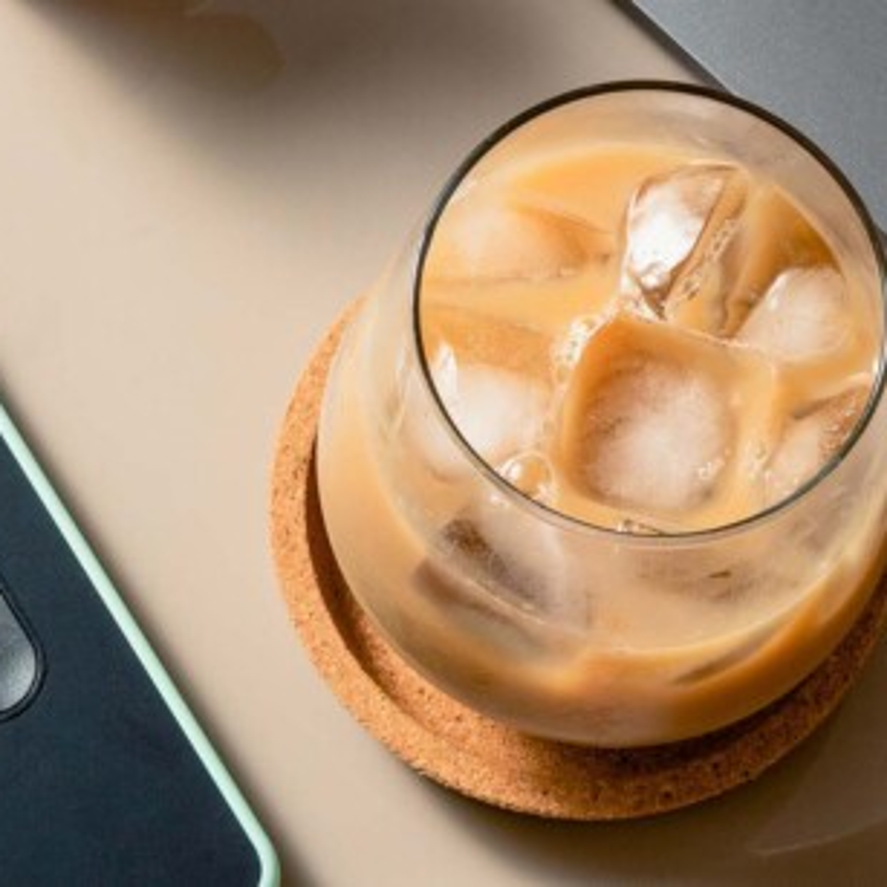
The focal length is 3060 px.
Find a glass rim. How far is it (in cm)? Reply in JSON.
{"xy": [735, 105], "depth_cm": 47.5}
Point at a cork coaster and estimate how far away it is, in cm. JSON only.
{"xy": [495, 743], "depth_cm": 51.4}
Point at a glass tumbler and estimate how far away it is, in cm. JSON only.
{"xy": [593, 570], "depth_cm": 45.1}
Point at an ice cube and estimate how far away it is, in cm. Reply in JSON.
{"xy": [657, 420], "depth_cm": 47.2}
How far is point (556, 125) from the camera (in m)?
0.48
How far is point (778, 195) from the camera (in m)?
0.49
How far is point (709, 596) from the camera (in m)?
0.46
